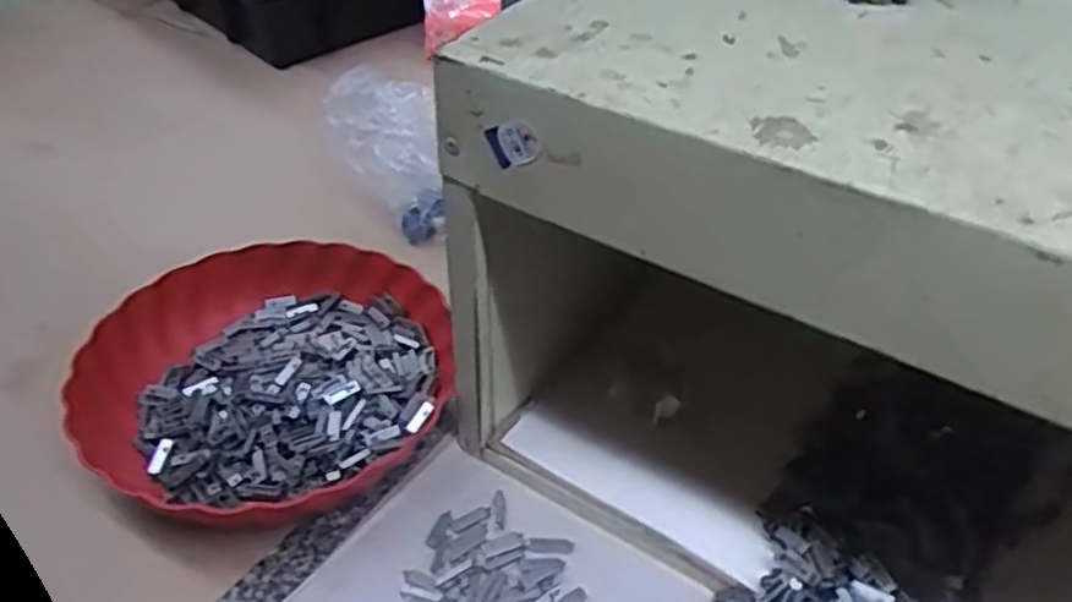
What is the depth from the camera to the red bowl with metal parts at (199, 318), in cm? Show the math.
Edge pixels: (62, 387), (453, 387)
Actual size across the view ≈ 26.3 cm
Size in the image = 453 - 62 = 391 px
Focal length ≈ 860 px
Distance = focal length × actual size / size in the image = 860 × 26.3 / 391 = 57.8 cm
